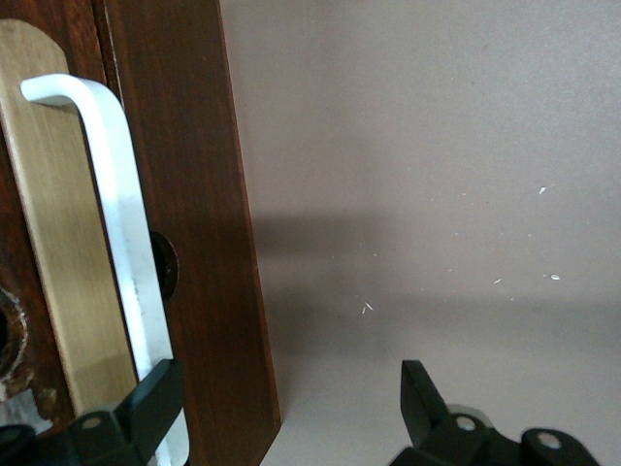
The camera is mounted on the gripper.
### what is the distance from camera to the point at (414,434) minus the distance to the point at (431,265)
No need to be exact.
-0.14 m

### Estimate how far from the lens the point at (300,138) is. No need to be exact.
0.27 m

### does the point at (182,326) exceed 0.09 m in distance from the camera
yes

